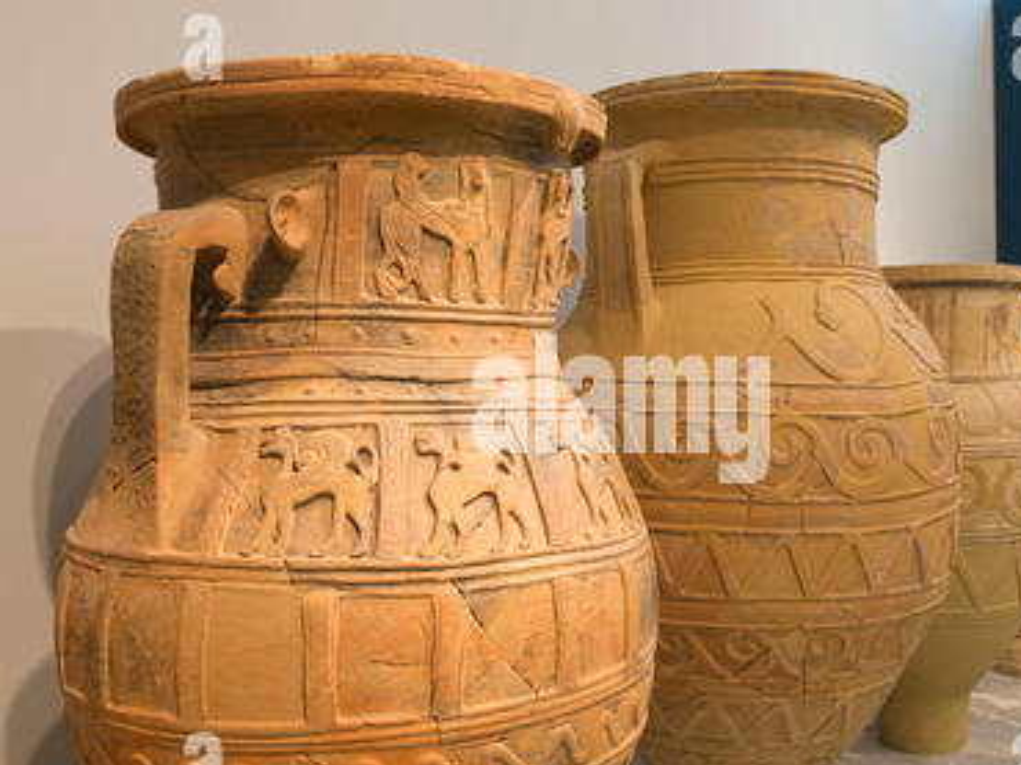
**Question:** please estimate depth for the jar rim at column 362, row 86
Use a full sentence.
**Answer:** The picture puts the jar rim at column 362, row 86 at a depth of 2.29 meters.

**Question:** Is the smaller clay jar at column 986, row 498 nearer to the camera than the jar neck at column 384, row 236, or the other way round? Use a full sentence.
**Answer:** Of the jar neck at column 384, row 236 and the smaller clay jar at column 986, row 498, the one in front from the camera's view is the jar neck.

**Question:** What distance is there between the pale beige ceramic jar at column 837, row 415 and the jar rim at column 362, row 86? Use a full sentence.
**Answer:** The direct distance between the pale beige ceramic jar at column 837, row 415 and the jar rim at column 362, row 86 works out to 1.11 meters.

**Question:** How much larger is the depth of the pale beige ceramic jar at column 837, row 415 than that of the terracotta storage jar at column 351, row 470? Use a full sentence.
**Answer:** The pale beige ceramic jar at column 837, row 415 is more remote from the camera than the terracotta storage jar at column 351, row 470 by 0.78 meters.

